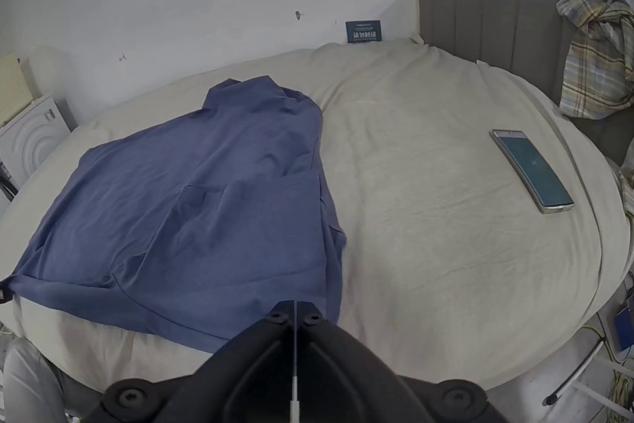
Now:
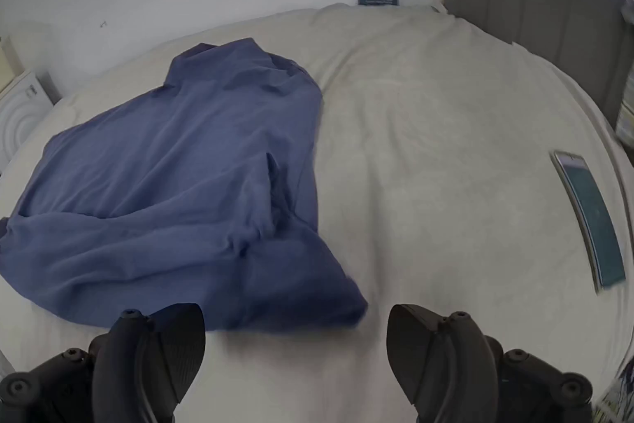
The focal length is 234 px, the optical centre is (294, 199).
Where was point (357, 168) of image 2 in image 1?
[346, 150]
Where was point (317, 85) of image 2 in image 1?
[319, 107]
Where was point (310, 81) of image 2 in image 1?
[313, 104]
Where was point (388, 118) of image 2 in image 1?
[365, 123]
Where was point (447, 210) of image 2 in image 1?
[403, 166]
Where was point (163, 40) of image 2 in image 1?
[179, 76]
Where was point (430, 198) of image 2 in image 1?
[392, 161]
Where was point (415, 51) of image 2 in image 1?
[388, 78]
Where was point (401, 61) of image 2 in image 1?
[377, 87]
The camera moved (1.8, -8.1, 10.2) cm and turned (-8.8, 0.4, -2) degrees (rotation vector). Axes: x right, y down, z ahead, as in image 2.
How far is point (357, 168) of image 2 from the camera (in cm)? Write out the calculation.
Same point in image 1: (346, 150)
Lens distortion: small
With the camera's turn undone = (346, 150) rotated by (8.8, -0.4, 2) degrees = (349, 113)
Disparity in y = 113 - 168 = -55 px
Pixels from centre = 113 - 199 = -86 px
Depth = (focal length * move down - pixels from centre * move ahead) / disparity = (234 * (-8.1) - (-86) * 10.2) / (-55) = (-1895.4 - (-877.2)) / (-55) = -1018.2 / (-55) = 18.5 cm
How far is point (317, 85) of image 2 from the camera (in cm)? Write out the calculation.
Same point in image 1: (319, 107)
Lens distortion: too large to triangulate
Depth ~ 25.2 cm
